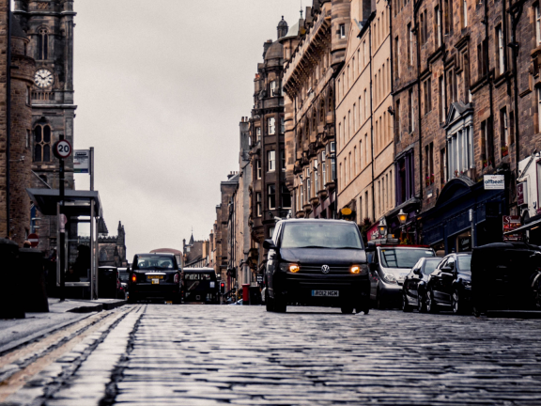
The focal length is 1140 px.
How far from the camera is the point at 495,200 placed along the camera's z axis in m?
39.9

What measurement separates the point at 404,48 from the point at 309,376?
163ft

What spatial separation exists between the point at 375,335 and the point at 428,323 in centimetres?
432

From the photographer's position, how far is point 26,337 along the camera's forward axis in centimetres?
1087

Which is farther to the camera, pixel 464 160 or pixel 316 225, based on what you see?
pixel 464 160

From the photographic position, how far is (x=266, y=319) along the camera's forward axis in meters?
17.6

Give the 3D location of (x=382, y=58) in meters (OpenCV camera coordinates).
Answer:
(5.97, -7.67, 61.07)

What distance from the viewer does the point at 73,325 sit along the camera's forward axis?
563 inches

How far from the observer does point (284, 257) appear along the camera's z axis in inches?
873

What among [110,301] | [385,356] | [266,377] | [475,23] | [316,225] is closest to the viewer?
[266,377]

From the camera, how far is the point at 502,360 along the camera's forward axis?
344 inches

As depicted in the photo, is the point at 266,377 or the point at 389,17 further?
the point at 389,17

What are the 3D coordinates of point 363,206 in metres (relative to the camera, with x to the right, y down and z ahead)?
(5.52, 0.20, 68.43)

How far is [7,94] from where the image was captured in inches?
2326

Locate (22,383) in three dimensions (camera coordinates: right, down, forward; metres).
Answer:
(-1.33, 0.97, 6.08)

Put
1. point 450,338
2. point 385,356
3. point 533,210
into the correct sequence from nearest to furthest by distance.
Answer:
point 385,356 → point 450,338 → point 533,210

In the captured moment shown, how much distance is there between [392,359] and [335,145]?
64395 millimetres

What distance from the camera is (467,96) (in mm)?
44951

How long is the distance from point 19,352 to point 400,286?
24.2m

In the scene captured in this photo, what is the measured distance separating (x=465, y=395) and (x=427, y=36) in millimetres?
46307

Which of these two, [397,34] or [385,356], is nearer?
[385,356]

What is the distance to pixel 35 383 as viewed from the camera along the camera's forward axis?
6096 mm

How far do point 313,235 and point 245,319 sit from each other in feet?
19.2
